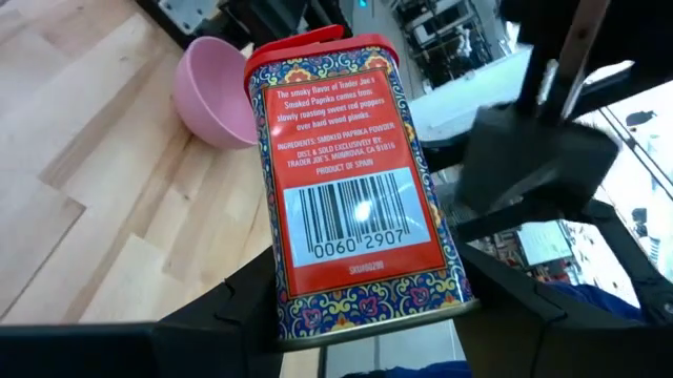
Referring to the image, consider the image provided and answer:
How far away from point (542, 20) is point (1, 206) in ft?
1.206

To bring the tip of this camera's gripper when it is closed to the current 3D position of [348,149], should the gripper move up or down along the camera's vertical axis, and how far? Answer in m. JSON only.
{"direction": "up", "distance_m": 0.030}

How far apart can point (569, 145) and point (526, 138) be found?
0.017 metres

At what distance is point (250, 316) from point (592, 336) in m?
0.056

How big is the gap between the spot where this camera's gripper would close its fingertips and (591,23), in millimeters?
120

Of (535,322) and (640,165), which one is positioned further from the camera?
(640,165)

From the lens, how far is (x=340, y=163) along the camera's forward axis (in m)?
0.083

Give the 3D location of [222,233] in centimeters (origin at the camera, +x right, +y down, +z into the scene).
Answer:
(-14.8, 5.2, 42.9)

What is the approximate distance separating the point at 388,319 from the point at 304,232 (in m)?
0.026

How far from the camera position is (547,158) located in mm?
139

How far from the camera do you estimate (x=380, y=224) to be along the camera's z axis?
0.077m

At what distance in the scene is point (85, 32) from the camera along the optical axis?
362 mm

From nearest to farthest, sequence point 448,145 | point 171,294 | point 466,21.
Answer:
point 171,294 < point 448,145 < point 466,21

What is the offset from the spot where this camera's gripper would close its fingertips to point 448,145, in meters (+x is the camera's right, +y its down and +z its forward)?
(0.177, -0.100, 0.476)

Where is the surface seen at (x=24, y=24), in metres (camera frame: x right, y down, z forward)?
(-0.291, -0.155, 0.312)

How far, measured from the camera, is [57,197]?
286 millimetres

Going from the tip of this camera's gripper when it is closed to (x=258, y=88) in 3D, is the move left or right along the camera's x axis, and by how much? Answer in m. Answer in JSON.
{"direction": "left", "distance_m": 0.032}

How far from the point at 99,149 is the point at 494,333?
379 mm

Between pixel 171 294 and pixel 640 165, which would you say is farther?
pixel 640 165

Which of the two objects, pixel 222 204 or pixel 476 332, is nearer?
pixel 476 332

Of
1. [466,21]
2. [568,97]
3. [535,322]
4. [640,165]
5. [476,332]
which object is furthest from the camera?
[466,21]

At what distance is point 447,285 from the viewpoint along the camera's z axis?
0.238 ft

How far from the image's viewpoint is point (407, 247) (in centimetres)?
7.5

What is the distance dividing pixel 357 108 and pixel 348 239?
35mm

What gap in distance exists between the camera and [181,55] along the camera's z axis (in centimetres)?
47.3

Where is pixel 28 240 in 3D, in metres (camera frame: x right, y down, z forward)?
(-0.240, 0.038, 0.260)

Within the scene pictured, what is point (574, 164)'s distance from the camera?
0.143 m
